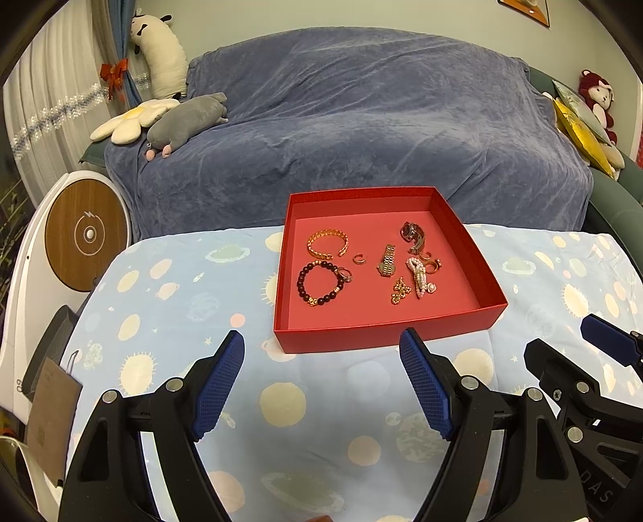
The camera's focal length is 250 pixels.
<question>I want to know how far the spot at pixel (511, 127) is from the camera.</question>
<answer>747 mm.</answer>
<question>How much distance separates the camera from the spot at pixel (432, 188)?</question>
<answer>367 mm.</answer>
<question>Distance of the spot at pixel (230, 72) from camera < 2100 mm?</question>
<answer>Yes.</answer>
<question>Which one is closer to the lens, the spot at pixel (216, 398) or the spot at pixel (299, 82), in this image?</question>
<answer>The spot at pixel (216, 398).</answer>
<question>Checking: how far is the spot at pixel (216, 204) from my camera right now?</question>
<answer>854 mm.</answer>
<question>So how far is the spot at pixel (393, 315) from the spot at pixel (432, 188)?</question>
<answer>231 mm.</answer>
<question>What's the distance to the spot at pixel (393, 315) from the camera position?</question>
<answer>272 mm.</answer>
